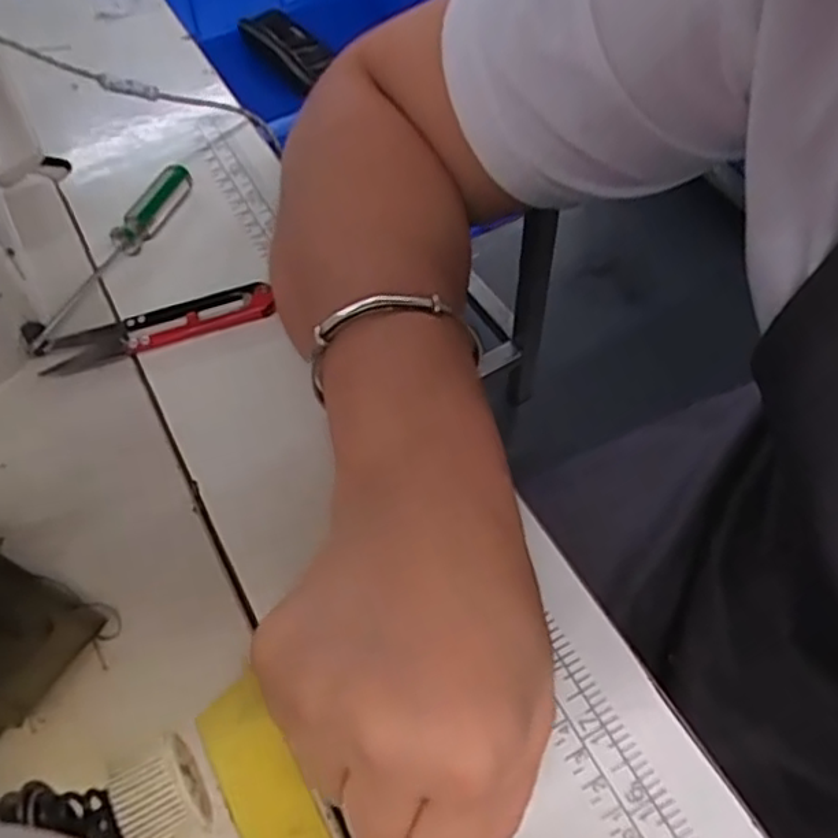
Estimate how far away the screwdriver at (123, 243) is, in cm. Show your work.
Edge pixels: (186, 169), (30, 353)
Real span across the line of sight ~ 11.9 cm
Apparent span = sqrt((186 - 30)**2 + (353 - 169)**2) = 241 px
Focal length ~ 770 px
Depth = focal length * real span / apparent span = 770 * 11.9 / 241 = 38.0 cm
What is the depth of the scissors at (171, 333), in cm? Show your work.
Edge pixels: (41, 371), (274, 303)
Real span across the line of sight ~ 11.2 cm
Apparent span = sqrt((274 - 41)**2 + (371 - 303)**2) = 243 px
Depth = focal length * real span / apparent span = 770 * 11.2 / 243 = 35.5 cm
